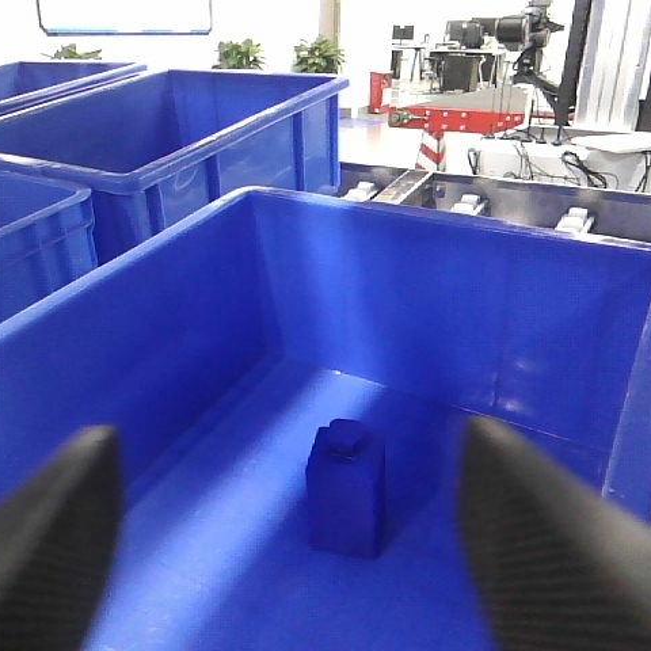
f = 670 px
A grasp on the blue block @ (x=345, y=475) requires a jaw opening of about 50 mm.
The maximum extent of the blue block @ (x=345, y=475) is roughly 92 mm.
